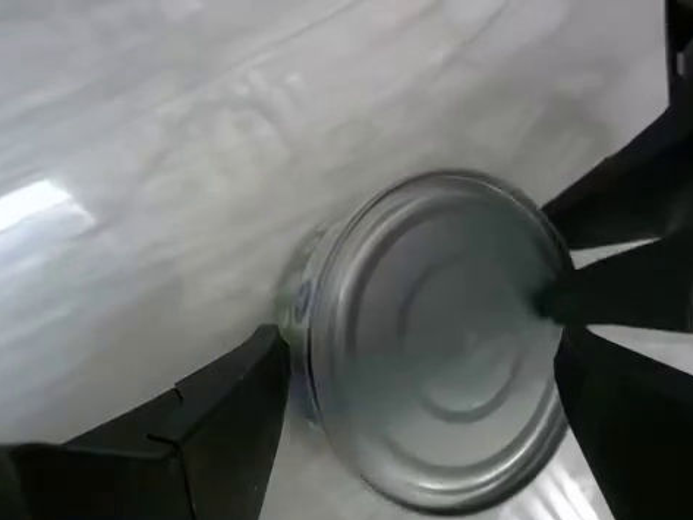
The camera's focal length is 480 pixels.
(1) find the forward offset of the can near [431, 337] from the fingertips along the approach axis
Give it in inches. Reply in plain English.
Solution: The forward distance from the fingertips along the gripper's pointing direction to the can near [431, 337] is 0.2 inches.
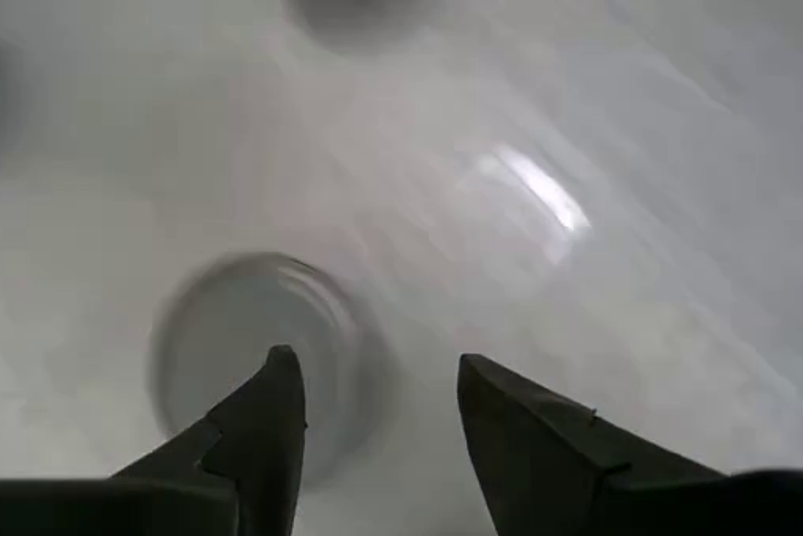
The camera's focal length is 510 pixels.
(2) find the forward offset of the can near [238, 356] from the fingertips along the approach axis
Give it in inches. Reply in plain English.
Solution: The forward distance from the fingertips along the gripper's pointing direction to the can near [238, 356] is 2.8 inches.
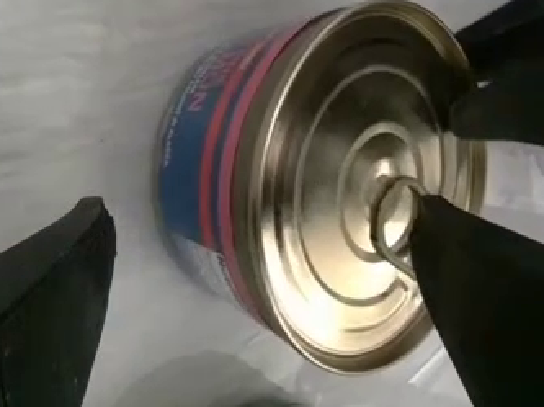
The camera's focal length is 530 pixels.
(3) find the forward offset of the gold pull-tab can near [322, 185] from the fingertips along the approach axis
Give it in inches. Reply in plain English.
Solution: The forward distance from the fingertips along the gripper's pointing direction to the gold pull-tab can near [322, 185] is 0.4 inches.
